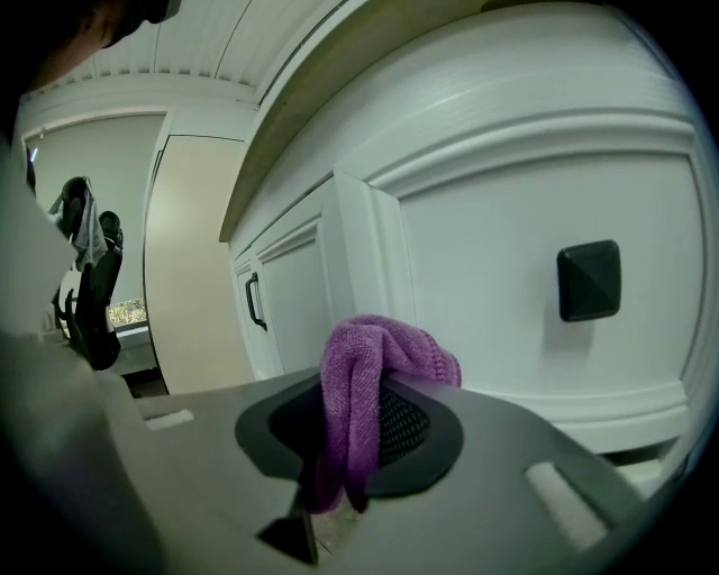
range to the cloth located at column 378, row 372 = 0.076 m
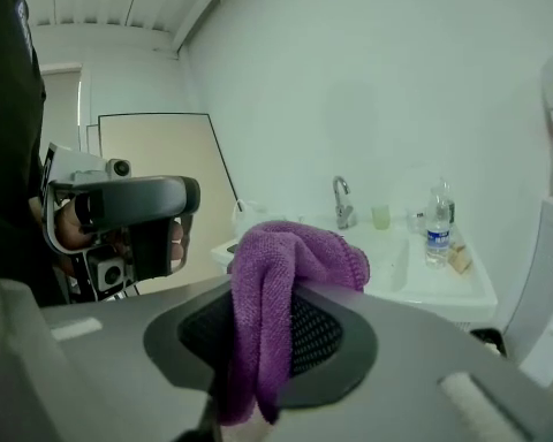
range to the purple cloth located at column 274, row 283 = 0.081 m
